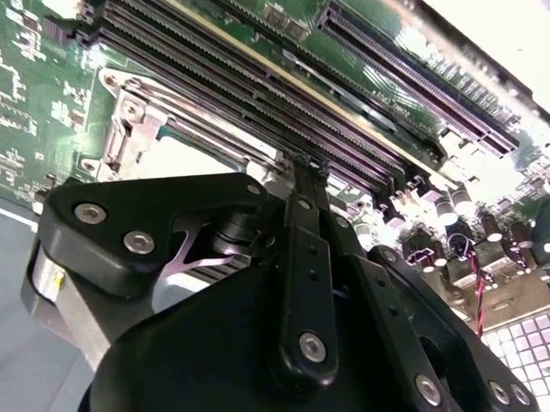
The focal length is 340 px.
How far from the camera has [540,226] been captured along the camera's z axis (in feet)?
0.530

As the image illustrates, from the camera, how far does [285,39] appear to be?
118 millimetres

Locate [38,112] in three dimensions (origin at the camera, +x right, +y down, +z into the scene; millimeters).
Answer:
(-109, -43, 156)

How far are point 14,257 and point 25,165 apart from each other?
0.177ft

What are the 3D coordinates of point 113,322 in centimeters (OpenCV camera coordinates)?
(-3.1, 2.3, 6.6)

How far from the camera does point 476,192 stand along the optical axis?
157mm

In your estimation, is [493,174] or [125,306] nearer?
[125,306]

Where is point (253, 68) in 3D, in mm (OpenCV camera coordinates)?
(-7, -50, 126)

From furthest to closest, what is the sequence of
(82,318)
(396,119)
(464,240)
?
(464,240)
(396,119)
(82,318)

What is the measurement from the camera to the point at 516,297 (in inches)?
6.50

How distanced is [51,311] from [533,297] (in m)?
0.192

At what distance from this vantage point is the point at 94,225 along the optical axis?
0.071m

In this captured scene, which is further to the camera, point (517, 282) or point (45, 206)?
point (517, 282)

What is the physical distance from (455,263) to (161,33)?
7.09 inches

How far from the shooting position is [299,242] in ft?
0.300

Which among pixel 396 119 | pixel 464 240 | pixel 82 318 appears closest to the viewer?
pixel 82 318

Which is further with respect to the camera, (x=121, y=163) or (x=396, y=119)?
(x=121, y=163)

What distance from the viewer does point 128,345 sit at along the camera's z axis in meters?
0.056

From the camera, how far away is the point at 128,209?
0.079 metres

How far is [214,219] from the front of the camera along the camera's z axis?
0.332 ft

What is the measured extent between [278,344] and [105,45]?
0.128 metres

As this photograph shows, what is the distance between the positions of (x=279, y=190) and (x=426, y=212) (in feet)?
0.271

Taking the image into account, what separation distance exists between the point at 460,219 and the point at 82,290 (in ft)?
0.542
